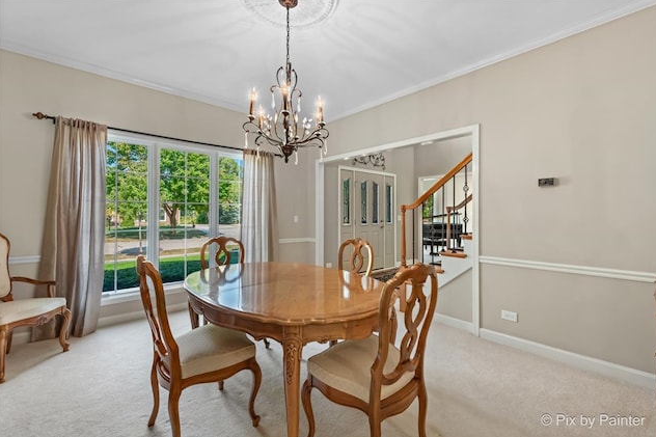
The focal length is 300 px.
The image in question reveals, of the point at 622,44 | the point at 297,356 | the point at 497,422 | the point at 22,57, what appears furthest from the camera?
the point at 22,57

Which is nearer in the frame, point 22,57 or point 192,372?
point 192,372

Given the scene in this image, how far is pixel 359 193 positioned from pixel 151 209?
3.90m

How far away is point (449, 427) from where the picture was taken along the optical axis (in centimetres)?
174

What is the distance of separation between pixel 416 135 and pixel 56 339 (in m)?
4.29

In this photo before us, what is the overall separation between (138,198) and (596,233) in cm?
457

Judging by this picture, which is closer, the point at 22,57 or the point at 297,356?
the point at 297,356

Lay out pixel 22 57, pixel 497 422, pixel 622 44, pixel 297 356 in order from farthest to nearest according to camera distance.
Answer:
pixel 22 57, pixel 622 44, pixel 497 422, pixel 297 356

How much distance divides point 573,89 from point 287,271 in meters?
2.80

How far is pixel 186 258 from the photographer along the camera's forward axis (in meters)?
3.92

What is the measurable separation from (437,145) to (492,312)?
5.17 m

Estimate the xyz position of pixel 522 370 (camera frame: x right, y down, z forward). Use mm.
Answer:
(1543, 1200, 2403)

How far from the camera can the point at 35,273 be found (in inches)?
115

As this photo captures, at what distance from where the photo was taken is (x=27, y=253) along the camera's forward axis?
2.89 metres

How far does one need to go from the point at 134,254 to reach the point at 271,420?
275 centimetres

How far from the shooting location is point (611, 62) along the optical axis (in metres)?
2.35

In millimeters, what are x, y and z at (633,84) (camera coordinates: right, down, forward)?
(2289, -1003, 2259)

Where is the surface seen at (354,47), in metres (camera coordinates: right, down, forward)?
(0.24, -1.58, 2.79)

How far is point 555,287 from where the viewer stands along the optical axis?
2.61m

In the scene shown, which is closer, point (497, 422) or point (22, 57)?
point (497, 422)

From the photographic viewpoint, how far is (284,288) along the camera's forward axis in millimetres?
1915

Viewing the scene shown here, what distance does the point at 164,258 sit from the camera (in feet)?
12.4

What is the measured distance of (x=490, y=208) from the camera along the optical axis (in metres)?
3.03
